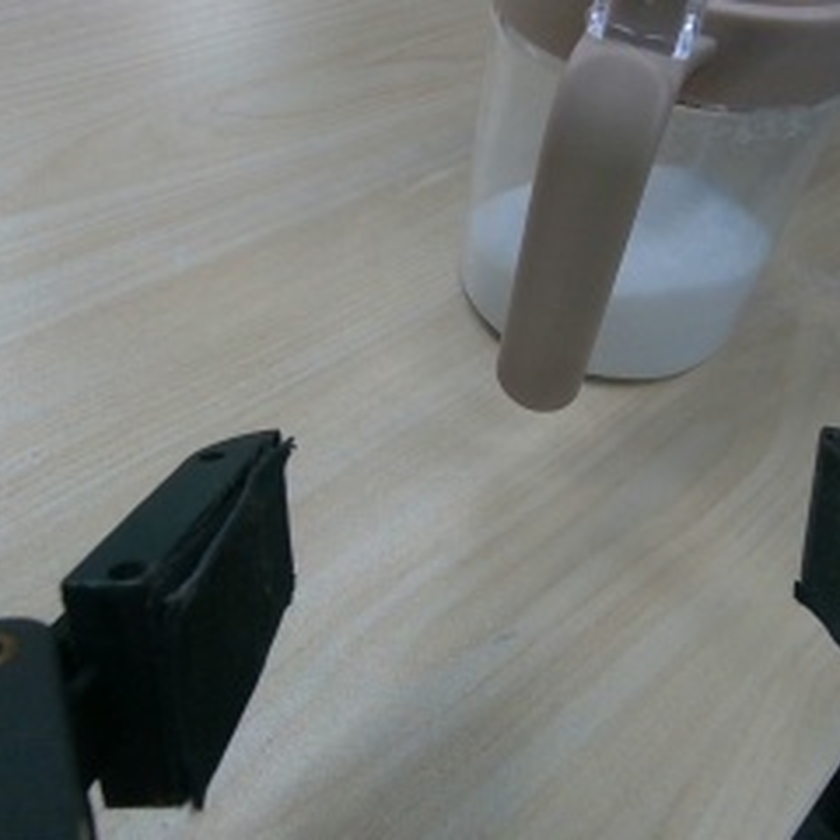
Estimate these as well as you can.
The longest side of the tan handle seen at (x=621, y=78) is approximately 69 mm.
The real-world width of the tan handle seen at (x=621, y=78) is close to 18 mm.
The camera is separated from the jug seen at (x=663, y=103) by 119 mm.
